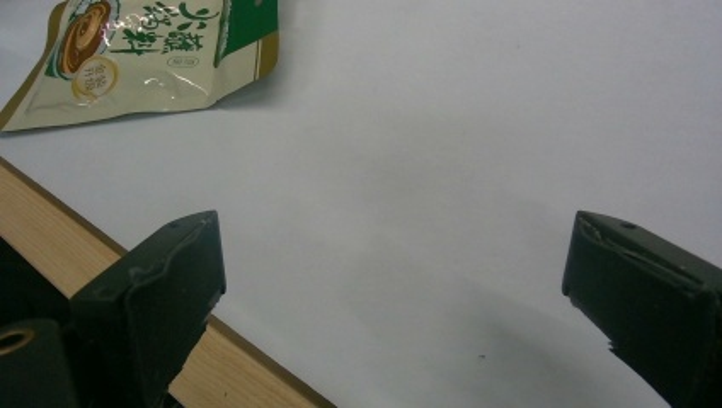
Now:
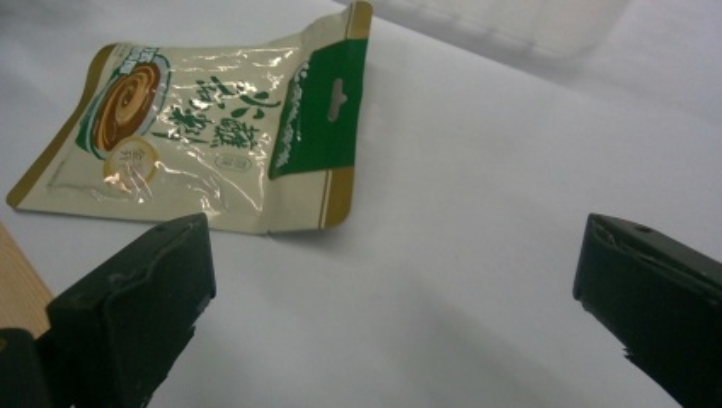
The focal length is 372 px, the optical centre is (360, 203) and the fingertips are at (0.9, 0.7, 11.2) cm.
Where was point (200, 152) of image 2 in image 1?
[153, 58]
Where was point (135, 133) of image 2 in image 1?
[95, 53]
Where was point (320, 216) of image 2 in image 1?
[255, 71]
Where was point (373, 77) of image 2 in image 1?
out of view
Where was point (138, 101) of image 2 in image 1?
[94, 28]
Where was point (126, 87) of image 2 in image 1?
[82, 21]
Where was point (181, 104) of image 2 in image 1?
[132, 27]
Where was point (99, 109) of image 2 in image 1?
[61, 45]
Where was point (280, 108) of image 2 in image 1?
[219, 17]
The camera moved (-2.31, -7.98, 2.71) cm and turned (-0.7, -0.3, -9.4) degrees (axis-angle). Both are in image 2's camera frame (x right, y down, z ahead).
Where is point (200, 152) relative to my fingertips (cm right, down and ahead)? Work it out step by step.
In image 1: (153, 58)
Lens distortion: small
With the camera's turn undone = (153, 58) rotated by (0.7, 0.3, 9.4) degrees = (181, 21)
Shift in y = 21 − 152 = -131 px
Pixels from centre = 21 − 203 = -182 px
Depth = (focal length × move down − pixels from centre × move ahead) / shift = (372 × (-7.98) − (-182) × 2.71) / (-131) = (-2968.56 − (-493.22)) / (-131) = -2475.34 / (-131) = 18.9 cm
Right of the camera = (x − centre x) × depth / focal length = (200 − 360) × 18.9 / 372 = -8.1 cm
Down from the camera = (y − centre y) × depth / focal length = (152 − 203) × 18.9 / 372 = -2.6 cm
From the fingertips = (right, down, depth) − fingertips = (-8.1, -2.6, 18.9) − (0.9, 0.7, 11.2) = (-9.0, -3.3, 7.7) cm
If I closed now, would that point be between the fingertips? no
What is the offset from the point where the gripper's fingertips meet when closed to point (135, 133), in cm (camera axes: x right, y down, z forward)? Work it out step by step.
In image 1: (95, 53)
Lens distortion: small
With the camera's turn undone = (95, 53) rotated by (0.7, 0.3, 9.4) degrees = (125, 7)
Shift in y = 7 − 133 = -126 px
Pixels from centre = 7 − 203 = -196 px
Depth = (focal length × move down − pixels from centre × move ahead) / shift = (372 × (-7.98) − (-196) × 2.71) / (-126) = (-2968.56 − (-531.16)) / (-126) = -2437.4 / (-126) = 19.3 cm
Right of the camera ≈ -11.8 cm
Down from the camera ≈ -3.7 cm
From the fingertips = (right, down, depth) − fingertips = (-11.8, -3.7, 19.3) − (0.9, 0.7, 11.2) = (-12.7, -4.4, 8.1) cm
If I closed now, would that point be between the fingertips? no
